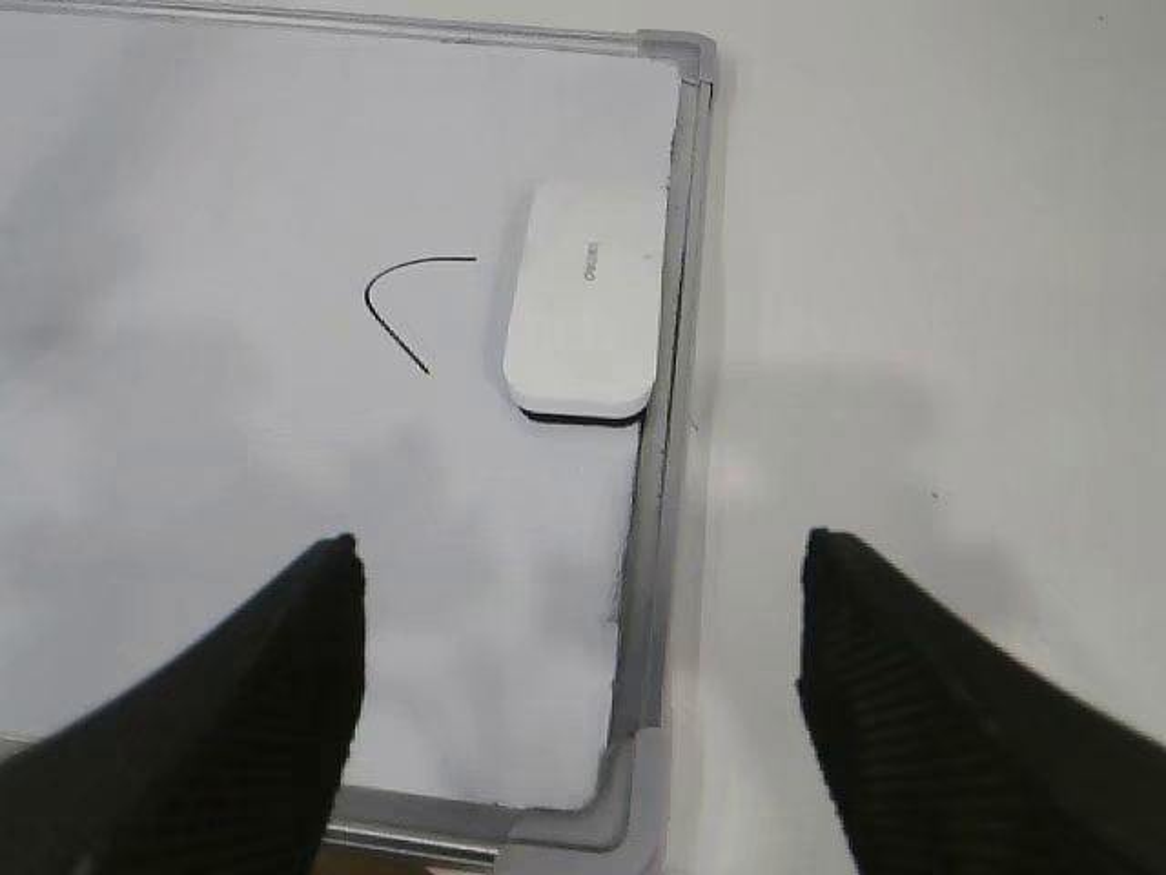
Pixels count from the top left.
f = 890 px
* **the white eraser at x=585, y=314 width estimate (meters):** 0.061
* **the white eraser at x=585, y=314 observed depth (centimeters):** 36.7
